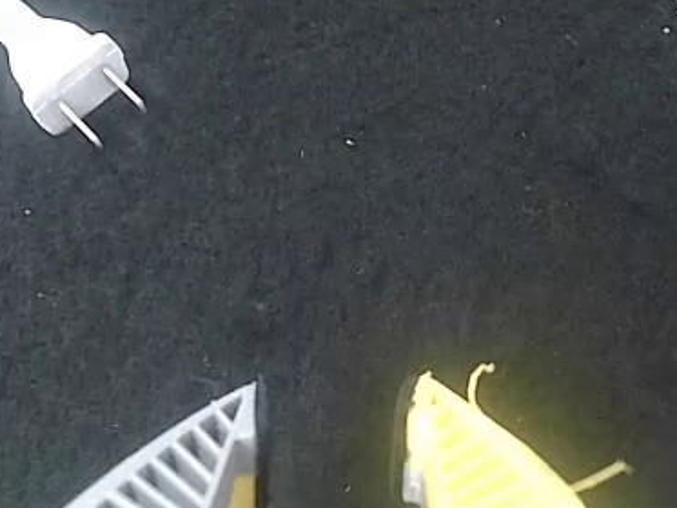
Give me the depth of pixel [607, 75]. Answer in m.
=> Around 0.210 m.
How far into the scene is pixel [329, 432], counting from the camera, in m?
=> Around 0.171 m.
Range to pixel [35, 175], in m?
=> Estimated at 0.196 m.
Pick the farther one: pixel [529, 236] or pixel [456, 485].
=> Probably pixel [529, 236].
